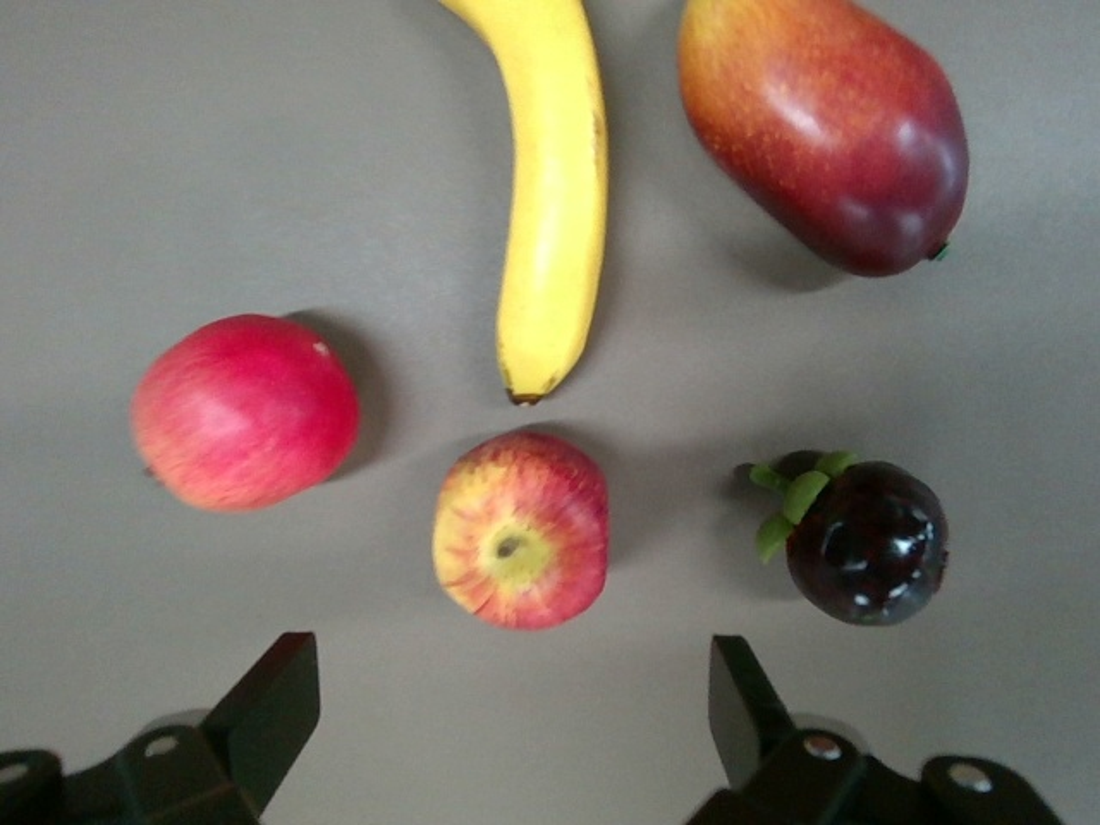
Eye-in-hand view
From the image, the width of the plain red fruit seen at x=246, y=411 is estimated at 7.7 cm.
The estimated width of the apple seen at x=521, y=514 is 6.3 cm.
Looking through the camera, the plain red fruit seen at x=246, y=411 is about 22.9 cm away.
